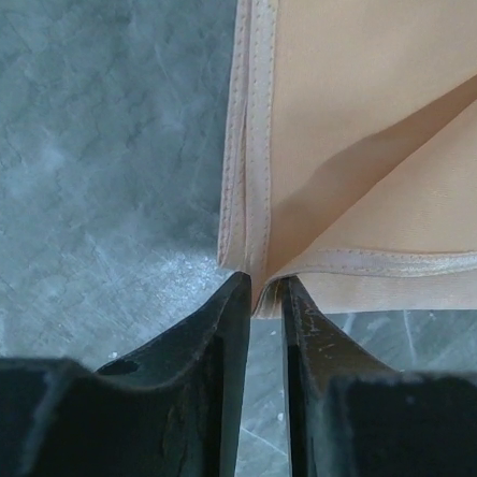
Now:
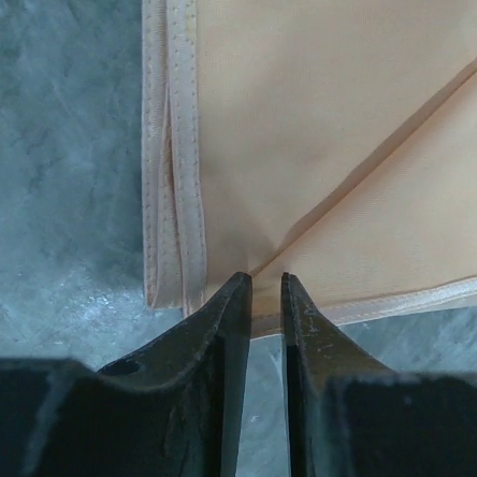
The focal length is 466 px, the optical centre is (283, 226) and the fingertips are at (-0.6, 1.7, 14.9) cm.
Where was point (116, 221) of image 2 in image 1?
[199, 182]
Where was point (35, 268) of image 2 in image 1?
[126, 217]
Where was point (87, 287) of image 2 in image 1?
[168, 240]
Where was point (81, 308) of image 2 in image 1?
[161, 260]
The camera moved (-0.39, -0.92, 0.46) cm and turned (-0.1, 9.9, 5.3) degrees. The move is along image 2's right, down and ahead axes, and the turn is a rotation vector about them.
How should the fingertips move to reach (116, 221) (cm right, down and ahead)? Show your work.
Same point in image 1: (199, 182)
Lens distortion: small
Without the rotation = (199, 182) rotated by (0.1, -9.9, -5.3) degrees = (108, 191)
Parallax in y = 191 − 221 = -30 px
Pixels from centre = 191 − 226 = -35 px
Depth = (focal length × move down − pixels from centre × move ahead) ÷ parallax = (466 × (-0.92) − (-35) × 0.46) ÷ (-30) = (-428.72 − (-16.1)) ÷ (-30) = -412.62 ÷ (-30) = 13.8 cm
Right of the camera = (x − centre x) × depth ÷ focal length = (116 − 283) × 13.8 ÷ 466 = -4.9 cm
Down from the camera = (y − centre y) × depth ÷ focal length = (221 − 226) × 13.8 ÷ 466 = -0.1 cm
From the fingertips = (right, down, depth) − fingertips = (-4.9, -0.1, 13.8) − (-0.6, 1.7, 14.9) = (-4.3, -1.8, -1.1) cm
If I closed now, would that point be between the fingertips? no
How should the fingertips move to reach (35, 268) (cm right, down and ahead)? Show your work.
Same point in image 1: (126, 217)
Lens distortion: small
Without the rotation = (126, 217) rotated by (0.1, -9.9, -5.3) degrees = (30, 235)
Parallax in y = 235 − 268 = -33 px
Pixels from centre = 235 − 226 = 9 px
Depth = (focal length × move down − pixels from centre × move ahead) ÷ parallax = (466 × (-0.92) − 9 × 0.46) ÷ (-33) = (-428.72 − 4.14) ÷ (-33) = -432.86 ÷ (-33) = 13.1 cm
Right of the camera = (x − centre x) × depth ÷ focal length = (35 − 283) × 13.1 ÷ 466 = -7.0 cm
Down from the camera = (y − centre y) × depth ÷ focal length = (268 − 226) × 13.1 ÷ 466 = 1.2 cm
From the fingertips = (right, down, depth) − fingertips = (-7.0, 1.2, 13.1) − (-0.6, 1.7, 14.9) = (-6.4, -0.5, -1.8) cm
If I closed now, would that point be between the fingertips? no
